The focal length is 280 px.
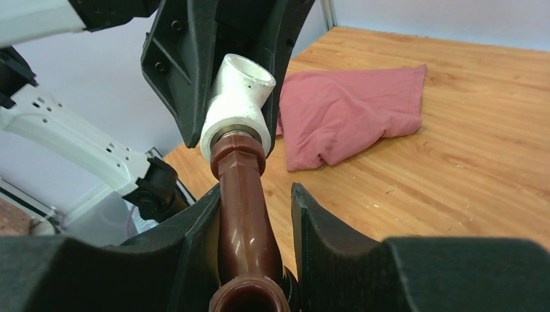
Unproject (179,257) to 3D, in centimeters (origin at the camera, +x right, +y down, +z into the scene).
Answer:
(-2.5, 2.8, 7.6)

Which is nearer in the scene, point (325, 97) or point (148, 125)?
point (325, 97)

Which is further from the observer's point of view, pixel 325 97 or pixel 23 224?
pixel 23 224

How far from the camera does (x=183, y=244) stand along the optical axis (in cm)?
7.8

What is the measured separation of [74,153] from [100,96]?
321 mm

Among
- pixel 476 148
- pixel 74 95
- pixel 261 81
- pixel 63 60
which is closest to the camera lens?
pixel 261 81

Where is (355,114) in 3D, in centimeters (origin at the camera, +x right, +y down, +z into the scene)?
(16.6, -7.9, 55.8)

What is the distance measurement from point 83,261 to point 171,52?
0.15 meters

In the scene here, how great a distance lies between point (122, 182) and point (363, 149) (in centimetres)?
41.8

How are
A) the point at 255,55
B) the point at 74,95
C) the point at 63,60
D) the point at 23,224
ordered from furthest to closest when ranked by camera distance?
the point at 23,224, the point at 74,95, the point at 63,60, the point at 255,55

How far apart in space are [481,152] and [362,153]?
0.19 meters

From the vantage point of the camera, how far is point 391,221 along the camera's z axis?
0.43 meters

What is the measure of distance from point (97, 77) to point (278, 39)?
0.62m

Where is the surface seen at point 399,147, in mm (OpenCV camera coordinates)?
(237, -13, 519)

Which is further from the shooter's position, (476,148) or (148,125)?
(148,125)

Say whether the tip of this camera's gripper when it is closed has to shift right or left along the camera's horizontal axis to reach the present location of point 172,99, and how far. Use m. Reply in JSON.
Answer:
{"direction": "left", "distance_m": 0.056}

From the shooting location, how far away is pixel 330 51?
842 millimetres

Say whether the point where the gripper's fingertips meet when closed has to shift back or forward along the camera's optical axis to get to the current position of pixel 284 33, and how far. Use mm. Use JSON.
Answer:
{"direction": "forward", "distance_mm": 40}

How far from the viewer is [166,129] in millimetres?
801

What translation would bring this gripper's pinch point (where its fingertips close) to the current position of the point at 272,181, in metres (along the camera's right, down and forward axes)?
(0.005, 0.035, 0.415)

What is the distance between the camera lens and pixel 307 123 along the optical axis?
0.58m

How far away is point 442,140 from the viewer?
1.630 ft

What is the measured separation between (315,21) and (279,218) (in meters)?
0.73

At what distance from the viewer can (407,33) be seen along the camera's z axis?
2.570 feet

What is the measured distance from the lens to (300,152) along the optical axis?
55.8 centimetres

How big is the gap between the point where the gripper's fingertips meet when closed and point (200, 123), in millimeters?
48

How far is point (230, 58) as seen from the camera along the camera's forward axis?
160 mm
